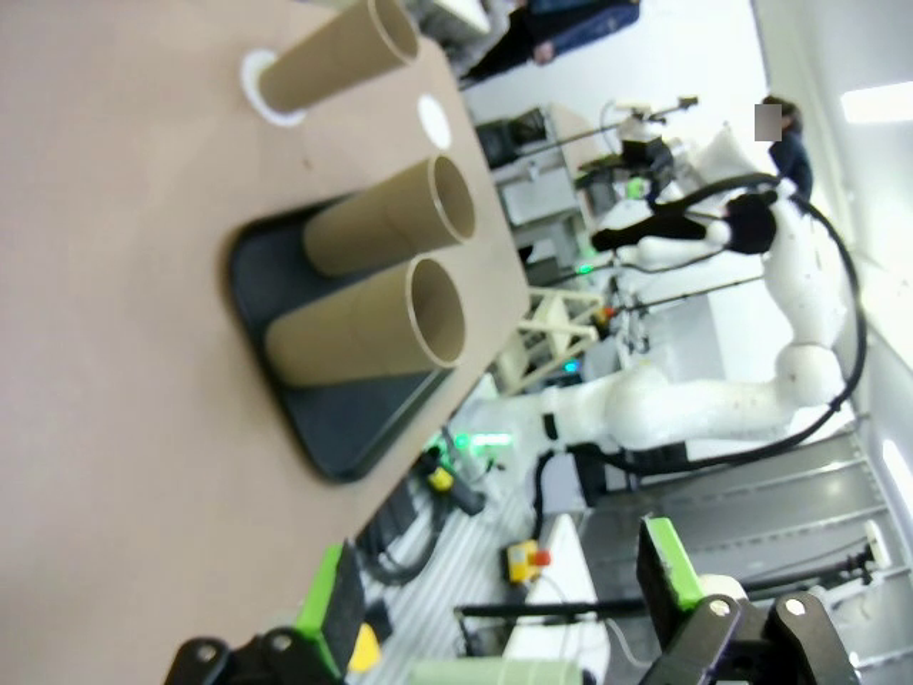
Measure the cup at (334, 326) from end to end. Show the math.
Actual size ≈ 17.0 cm
Endpoints: (265, 337), (462, 308)
Apparent size = √((462 - 265)² + (337 - 308)²) = 199 px
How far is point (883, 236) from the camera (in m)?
2.687
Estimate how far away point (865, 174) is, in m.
2.677
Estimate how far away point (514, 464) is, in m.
1.034
